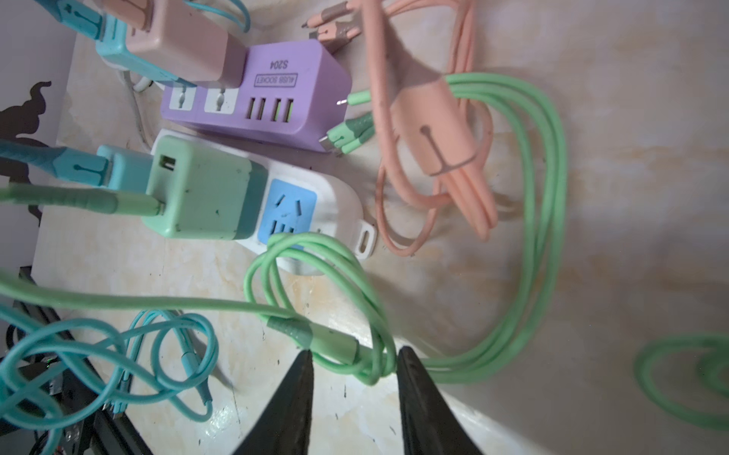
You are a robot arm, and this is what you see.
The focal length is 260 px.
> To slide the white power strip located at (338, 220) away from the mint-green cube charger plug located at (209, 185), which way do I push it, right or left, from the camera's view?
right
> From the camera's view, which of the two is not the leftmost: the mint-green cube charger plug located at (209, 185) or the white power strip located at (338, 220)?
the white power strip
